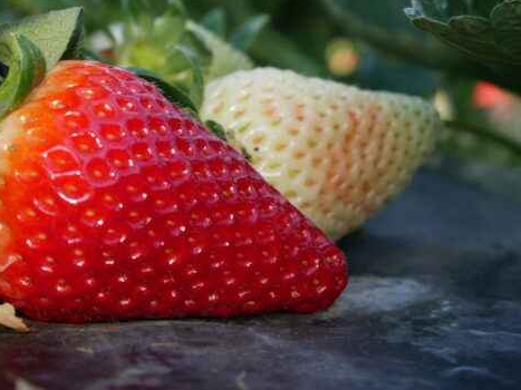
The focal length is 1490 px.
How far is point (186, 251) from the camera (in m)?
0.183
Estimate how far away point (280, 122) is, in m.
0.210
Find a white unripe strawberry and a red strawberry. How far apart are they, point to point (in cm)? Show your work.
White unripe strawberry: at (325, 139), depth ≈ 21.1 cm
Red strawberry: at (136, 212), depth ≈ 18.0 cm
Offset in the image plane ≈ 2.5 cm
Depth offset = 21.1 − 18.0 = 3.1 cm
Total distance = √(offset in the image plane² + depth offset²) = √(2.5² + 3.1²) = 4.0 cm
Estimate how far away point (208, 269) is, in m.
0.184
